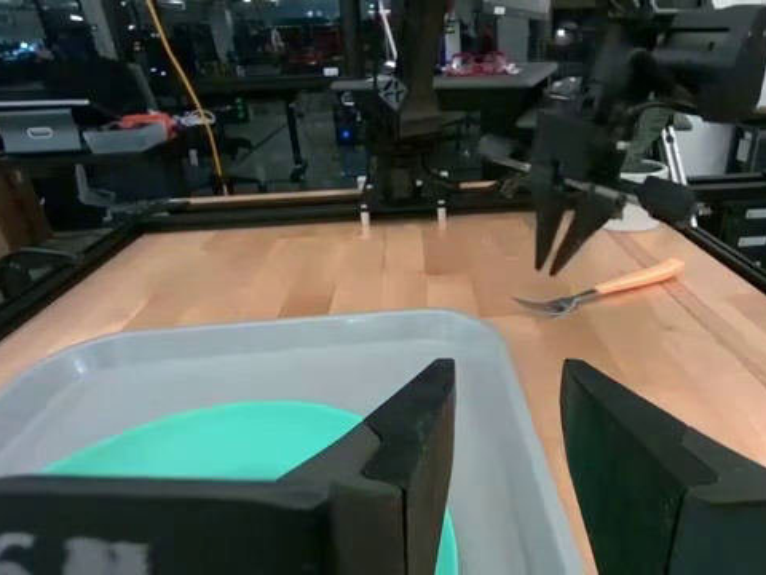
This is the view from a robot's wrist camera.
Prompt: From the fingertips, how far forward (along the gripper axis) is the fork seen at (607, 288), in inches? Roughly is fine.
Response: Roughly 15 inches.

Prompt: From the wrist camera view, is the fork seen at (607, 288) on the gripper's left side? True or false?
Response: False.

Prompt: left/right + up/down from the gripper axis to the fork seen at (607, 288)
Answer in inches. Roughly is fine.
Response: Right by 5 inches; down by 5 inches.

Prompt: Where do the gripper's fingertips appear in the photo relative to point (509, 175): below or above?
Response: Below.

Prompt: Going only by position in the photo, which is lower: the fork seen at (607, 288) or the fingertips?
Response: The fingertips.

